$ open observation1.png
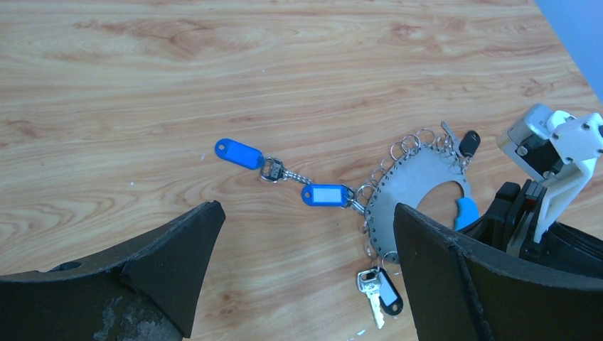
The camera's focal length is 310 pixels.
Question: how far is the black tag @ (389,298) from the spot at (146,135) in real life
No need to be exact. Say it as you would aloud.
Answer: twenty-eight centimetres

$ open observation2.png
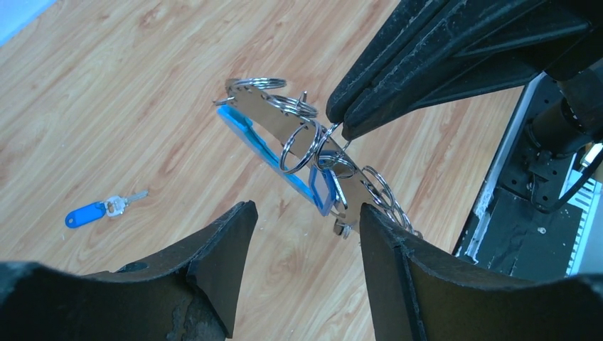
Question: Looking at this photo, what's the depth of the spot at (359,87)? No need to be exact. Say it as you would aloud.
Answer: nine centimetres

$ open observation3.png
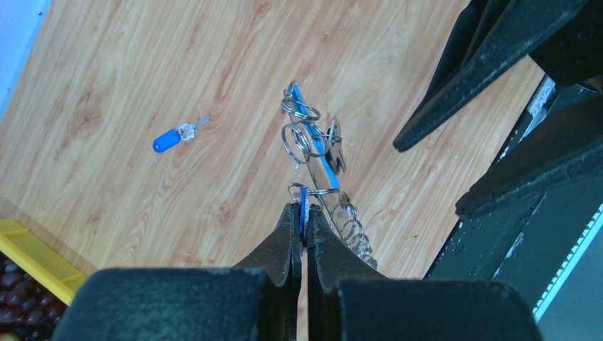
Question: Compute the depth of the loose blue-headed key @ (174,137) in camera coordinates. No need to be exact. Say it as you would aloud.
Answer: forty-five centimetres

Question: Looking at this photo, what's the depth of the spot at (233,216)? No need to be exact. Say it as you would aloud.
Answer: forty-four centimetres

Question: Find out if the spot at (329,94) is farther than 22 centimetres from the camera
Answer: yes

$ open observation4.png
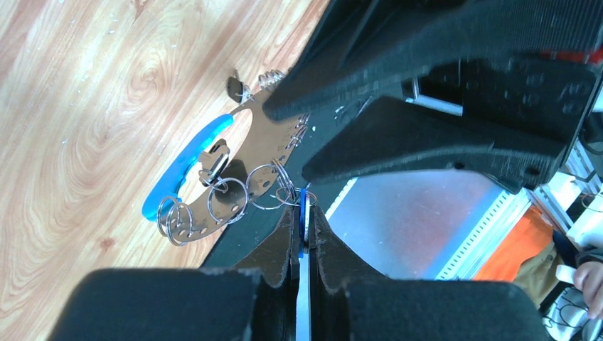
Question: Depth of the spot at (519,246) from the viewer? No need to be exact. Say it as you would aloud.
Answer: seventy-nine centimetres

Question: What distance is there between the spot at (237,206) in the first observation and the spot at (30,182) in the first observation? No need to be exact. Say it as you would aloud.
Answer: sixteen centimetres

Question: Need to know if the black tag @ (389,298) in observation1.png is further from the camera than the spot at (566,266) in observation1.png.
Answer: yes

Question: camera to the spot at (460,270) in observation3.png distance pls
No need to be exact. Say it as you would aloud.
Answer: thirty-eight centimetres

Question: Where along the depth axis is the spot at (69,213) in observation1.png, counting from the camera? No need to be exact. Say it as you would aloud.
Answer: twenty-four centimetres

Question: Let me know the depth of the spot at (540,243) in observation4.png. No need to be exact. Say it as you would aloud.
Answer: eighty-three centimetres

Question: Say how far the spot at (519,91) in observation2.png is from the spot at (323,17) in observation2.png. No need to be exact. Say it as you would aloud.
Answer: thirty-two centimetres

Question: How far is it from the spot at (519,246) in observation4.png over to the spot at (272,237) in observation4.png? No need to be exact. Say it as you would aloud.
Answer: ninety centimetres

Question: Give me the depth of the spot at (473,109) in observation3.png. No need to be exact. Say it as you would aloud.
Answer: thirty-eight centimetres

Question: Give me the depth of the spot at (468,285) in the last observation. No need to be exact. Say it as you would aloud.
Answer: three centimetres

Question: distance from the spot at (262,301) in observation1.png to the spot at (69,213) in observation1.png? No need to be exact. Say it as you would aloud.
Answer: seventeen centimetres

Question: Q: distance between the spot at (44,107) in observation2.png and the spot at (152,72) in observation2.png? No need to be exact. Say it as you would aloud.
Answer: sixteen centimetres

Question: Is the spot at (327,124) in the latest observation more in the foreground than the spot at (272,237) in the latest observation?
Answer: no

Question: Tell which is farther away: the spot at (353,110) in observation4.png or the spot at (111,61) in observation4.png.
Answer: the spot at (353,110) in observation4.png

